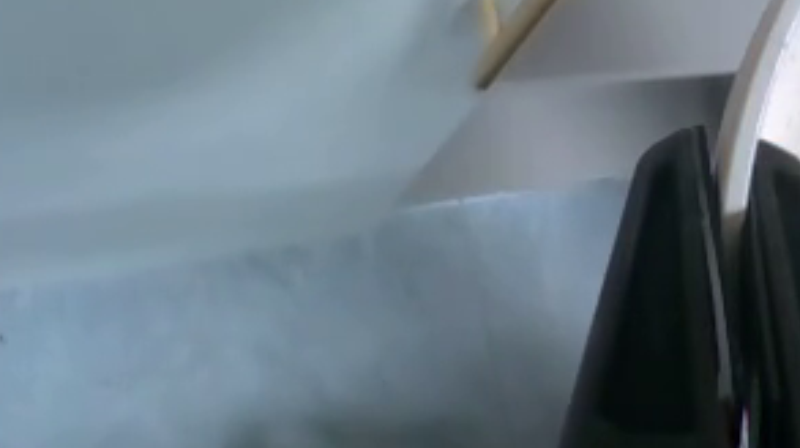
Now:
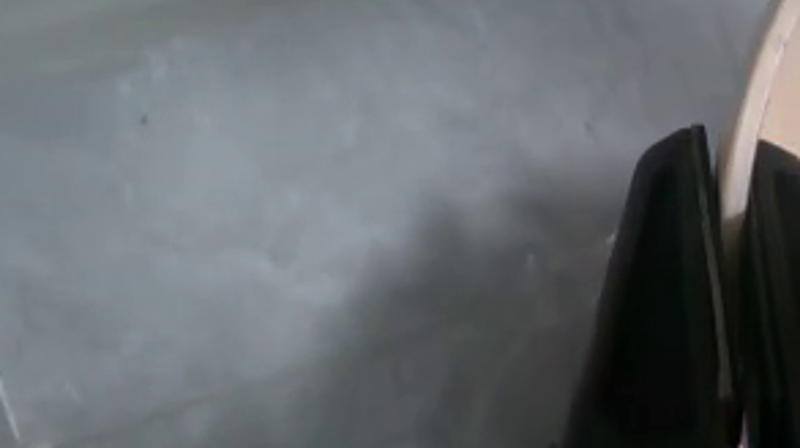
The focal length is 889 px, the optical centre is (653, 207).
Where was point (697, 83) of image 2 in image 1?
[464, 341]
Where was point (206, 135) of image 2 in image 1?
[55, 355]
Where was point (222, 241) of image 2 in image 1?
[50, 446]
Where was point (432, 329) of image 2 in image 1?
out of view
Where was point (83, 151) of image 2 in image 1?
out of view
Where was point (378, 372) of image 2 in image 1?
out of view
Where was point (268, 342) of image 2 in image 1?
out of view
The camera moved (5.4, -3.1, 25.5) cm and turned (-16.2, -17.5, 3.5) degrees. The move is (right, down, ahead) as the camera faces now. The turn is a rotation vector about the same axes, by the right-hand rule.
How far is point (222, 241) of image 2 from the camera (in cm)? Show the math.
Match in image 1: (50, 446)
Lens distortion: too large to triangulate
Depth ≈ 61.9 cm
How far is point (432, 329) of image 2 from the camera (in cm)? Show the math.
Match in image 1: out of view, so can't triangulate
Depth ≈ 65.5 cm
